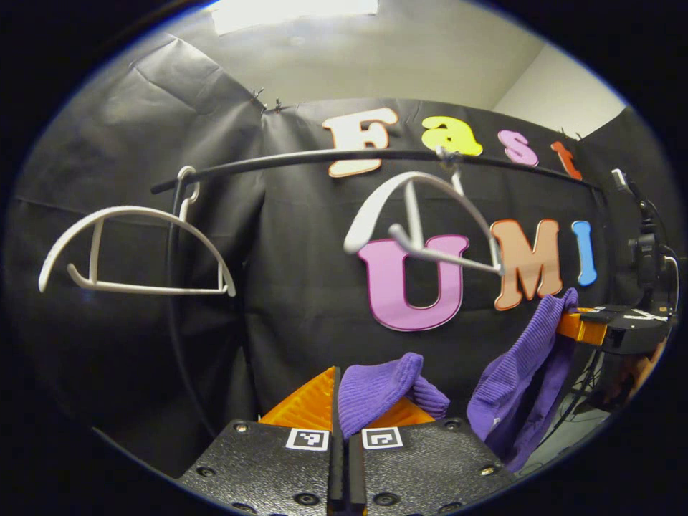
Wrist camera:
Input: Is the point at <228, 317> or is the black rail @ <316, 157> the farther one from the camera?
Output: The point at <228, 317>
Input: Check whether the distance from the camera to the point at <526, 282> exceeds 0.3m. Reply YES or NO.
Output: YES
